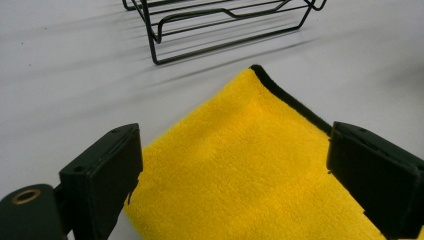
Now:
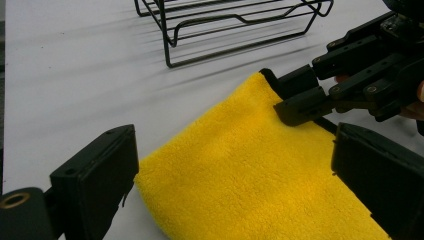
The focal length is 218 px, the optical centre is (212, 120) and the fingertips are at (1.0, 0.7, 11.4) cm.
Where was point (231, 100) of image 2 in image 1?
[218, 98]
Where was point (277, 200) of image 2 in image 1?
[263, 205]
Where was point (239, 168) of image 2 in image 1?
[224, 171]
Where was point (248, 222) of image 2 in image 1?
[231, 228]
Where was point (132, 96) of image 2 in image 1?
[117, 95]
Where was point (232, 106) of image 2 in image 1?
[220, 105]
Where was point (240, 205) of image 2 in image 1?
[224, 210]
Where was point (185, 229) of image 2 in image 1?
[164, 237]
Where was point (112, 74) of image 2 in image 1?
[96, 71]
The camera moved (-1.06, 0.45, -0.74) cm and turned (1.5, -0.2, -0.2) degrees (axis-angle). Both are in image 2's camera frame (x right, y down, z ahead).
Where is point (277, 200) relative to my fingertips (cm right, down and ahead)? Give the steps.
Same point in image 1: (263, 205)
Lens distortion: small
Corrected for the turn = (263, 205) rotated by (-1.5, 0.2, 0.2) degrees = (264, 212)
Disparity in x = 264 - 277 = -13 px
Pixels from centre = 264 - 212 = 52 px
Depth = (focal length * move right - pixels from centre * move ahead) / disparity = (218 * (-1.06) - 52 * (-0.74)) / (-13) = (-231.08 - (-38.48)) / (-13) = -192.6 / (-13) = 14.8 cm
Right of the camera = (x - centre x) * depth / focal length = (277 - 212) * 14.8 / 218 = 4.4 cm
Down from the camera = (y - centre y) * depth / focal length = (200 - 120) * 14.8 / 218 = 5.4 cm
From the fingertips = (right, down, depth) - fingertips = (4.4, 5.4, 14.8) - (1.0, 0.7, 11.4) = (3.4, 4.7, 3.4) cm
Is that point where the fingertips would close? no
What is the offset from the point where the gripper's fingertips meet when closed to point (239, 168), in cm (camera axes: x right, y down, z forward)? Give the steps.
Same point in image 1: (224, 171)
Lens distortion: small
Corrected for the turn = (224, 171) rotated by (-1.5, 0.2, 0.2) degrees = (225, 177)
Disparity in x = 225 - 239 = -14 px
Pixels from centre = 225 - 212 = 13 px
Depth = (focal length * move right - pixels from centre * move ahead) / disparity = (218 * (-1.06) - 13 * (-0.74)) / (-14) = (-231.08 - (-9.62)) / (-14) = -221.46 / (-14) = 15.8 cm
Right of the camera = (x - centre x) * depth / focal length = (239 - 212) * 15.8 / 218 = 2.0 cm
Down from the camera = (y - centre y) * depth / focal length = (168 - 120) * 15.8 / 218 = 3.5 cm
From the fingertips = (right, down, depth) - fingertips = (2.0, 3.5, 15.8) - (1.0, 0.7, 11.4) = (1.0, 2.8, 4.4) cm
Is that point where the fingertips would close? no
